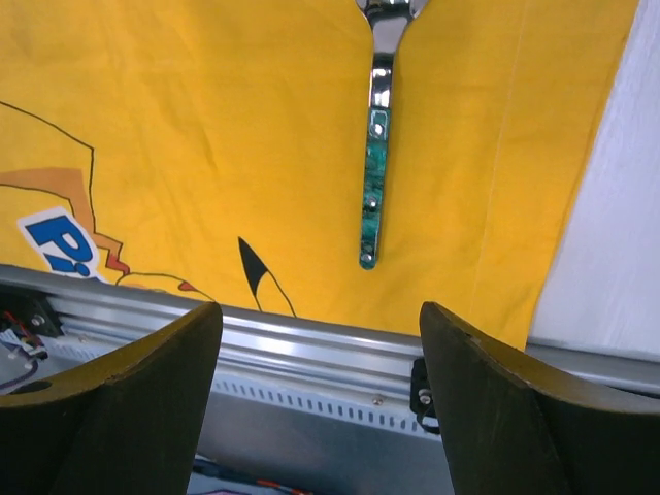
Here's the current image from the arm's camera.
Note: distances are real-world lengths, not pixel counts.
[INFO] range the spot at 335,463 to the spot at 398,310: 10.6 in
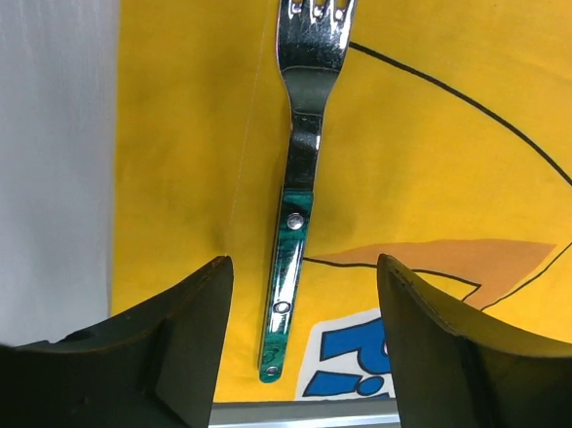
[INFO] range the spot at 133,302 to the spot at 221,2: 4.8 in
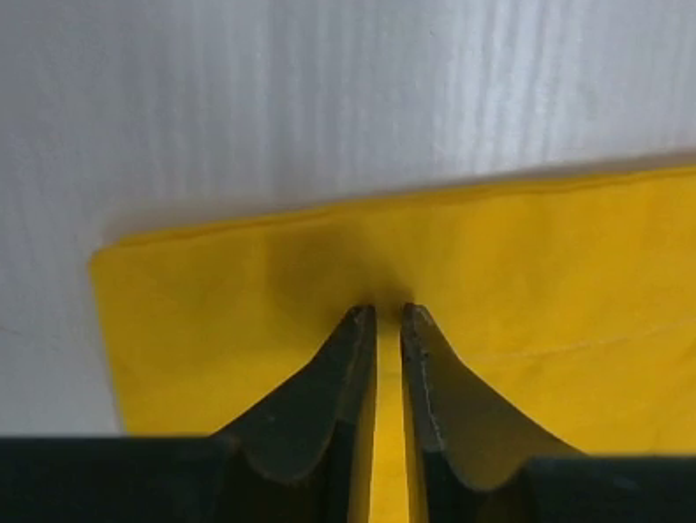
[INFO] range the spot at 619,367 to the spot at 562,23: 3.5 in
